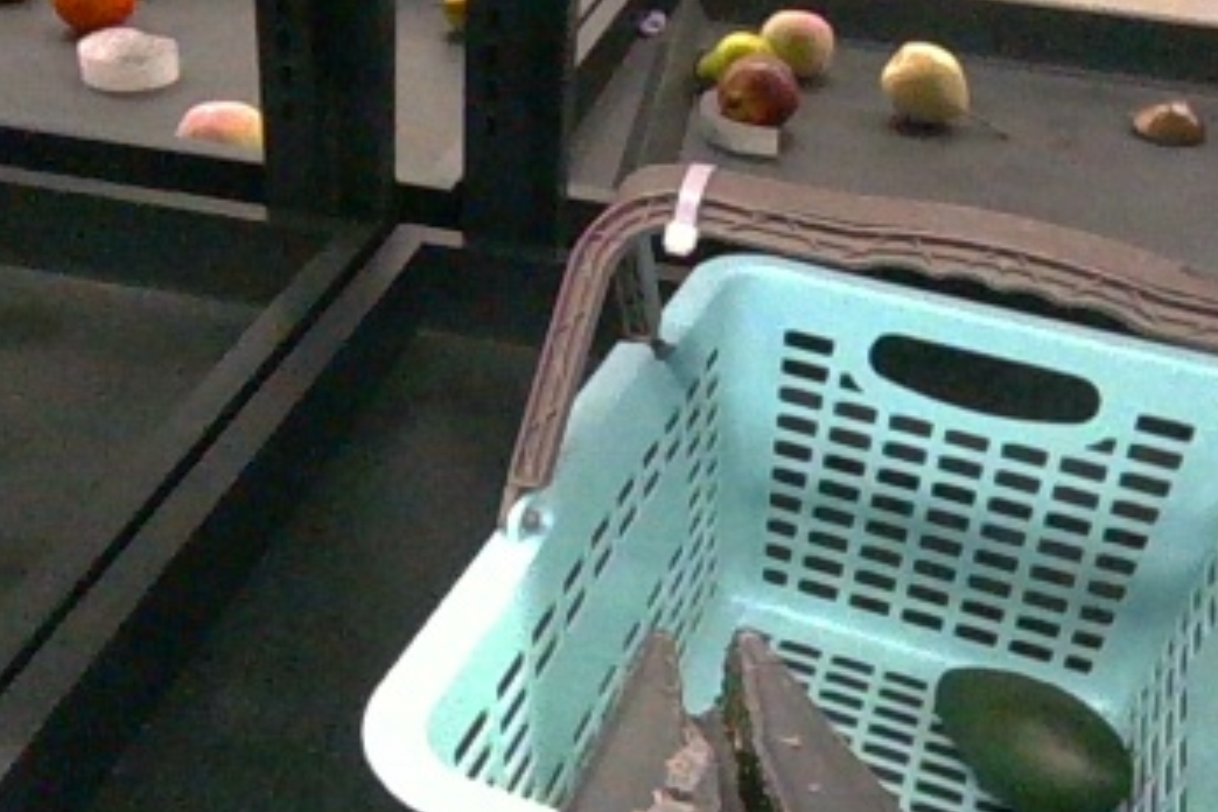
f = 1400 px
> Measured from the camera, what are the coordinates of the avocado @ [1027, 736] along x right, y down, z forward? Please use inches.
(7.7, 6.1, 24.0)
